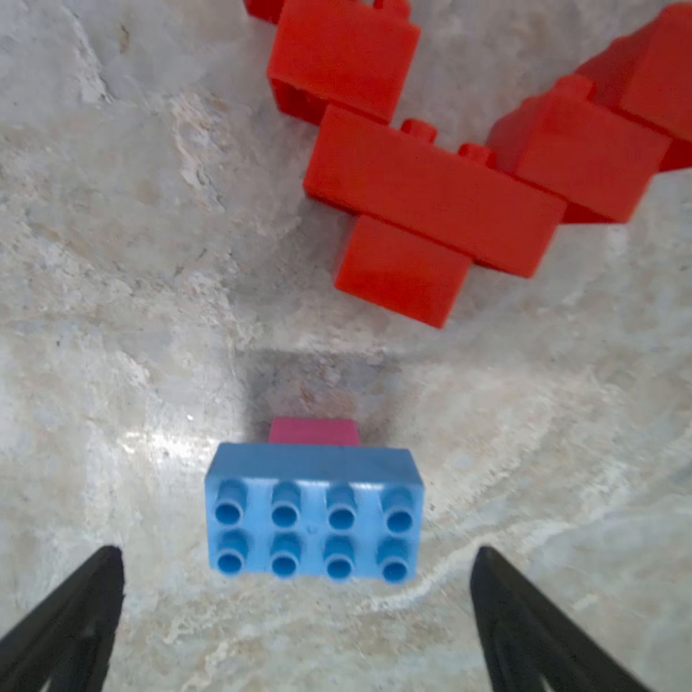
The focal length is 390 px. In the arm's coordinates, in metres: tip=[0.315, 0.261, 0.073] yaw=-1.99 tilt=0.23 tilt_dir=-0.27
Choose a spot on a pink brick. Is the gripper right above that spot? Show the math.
Pink brick: at (314, 431)
Where the gripper would land: (310, 515)
Error right in the image ~ 0.000 m
Error up in the image ~ 0.011 m
Image right, in the arm's axes = (cos(yaw), sin(yaw)) = (cos(-1.99), sin(-1.99)) = (-0.407, -0.913)
Image up, in the arm's axes = (-sin(yaw), cos(yaw)) = (0.913, -0.407)
Move = error right * image right + error up * image up = 0.000 * (-0.407, -0.913) + 0.011 * (0.913, -0.407) = (0.010, -0.004) m
Target = tip + move = (0.315, 0.261) + (0.010, -0.004) = (0.325, 0.257) m
Length of the move = sqrt(0.010**2 + (-0.004)**2) = 0.011 m
Lined up (within 0.02 m)? 0.011 < 0.02, so yes
